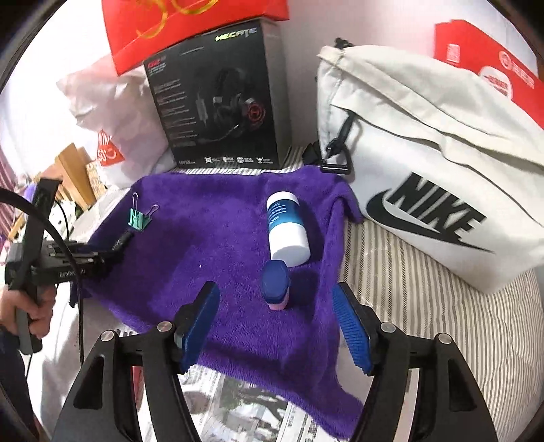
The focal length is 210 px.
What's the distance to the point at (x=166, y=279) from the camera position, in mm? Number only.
205
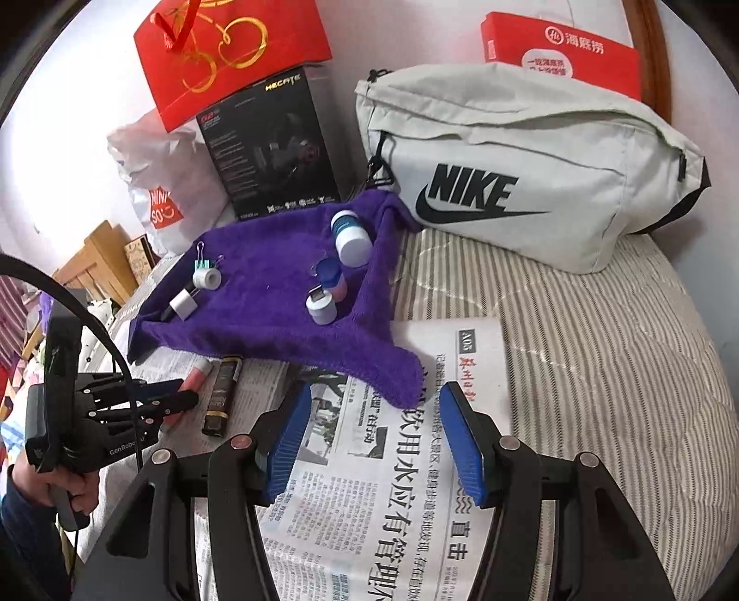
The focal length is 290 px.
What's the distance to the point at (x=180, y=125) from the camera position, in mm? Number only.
326
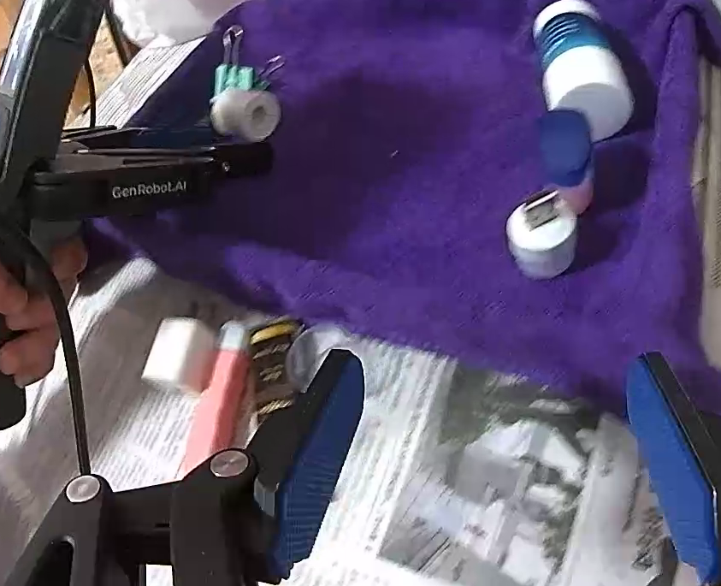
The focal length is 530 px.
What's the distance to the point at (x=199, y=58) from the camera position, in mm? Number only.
350
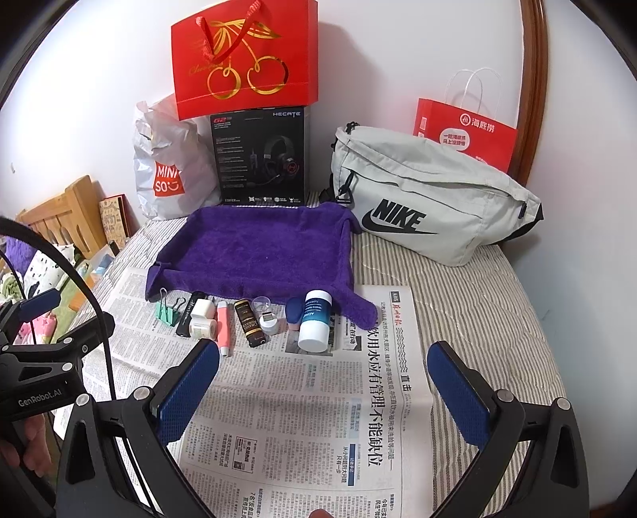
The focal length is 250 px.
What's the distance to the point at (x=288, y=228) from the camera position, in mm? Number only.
481
